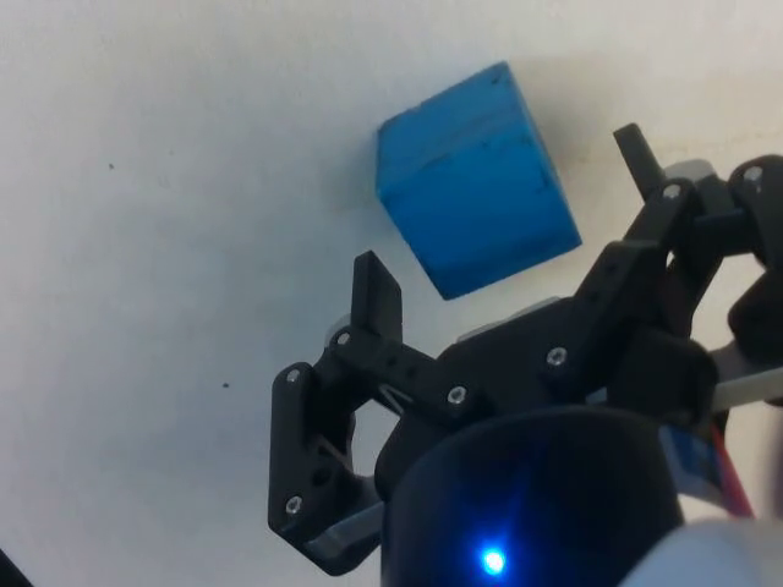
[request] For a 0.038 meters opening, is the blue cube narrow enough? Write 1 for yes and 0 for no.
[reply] 0
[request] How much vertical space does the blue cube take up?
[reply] 0.052 meters.
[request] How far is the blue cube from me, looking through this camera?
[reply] 0.222 meters.
